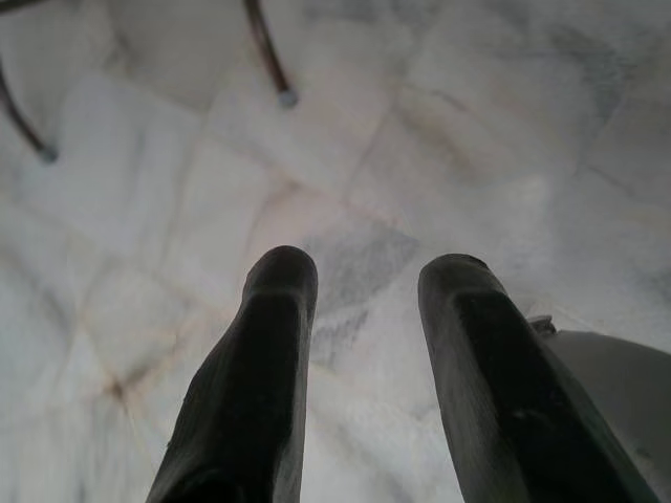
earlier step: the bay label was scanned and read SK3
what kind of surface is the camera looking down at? a marble-look stone floor
does pixel [383, 307] sit further than 40 inches away from the lens
Return a boolean. False
distance the floor at pixel [346, 147] and pixel [330, 431]
Answer in inches. Roughly is fine. 17
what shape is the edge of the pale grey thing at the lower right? its visible edge is curved and rounded.
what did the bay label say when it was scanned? SK3
Which is closer: the floor at pixel [346, 147], pixel [110, 94]? floor at pixel [346, 147]
For this image, determine the depth of pixel [408, 465]. Answer in inches. Roughly is fine. 25
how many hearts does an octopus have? an octopus has three hearts.
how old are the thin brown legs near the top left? can't tell from the photo
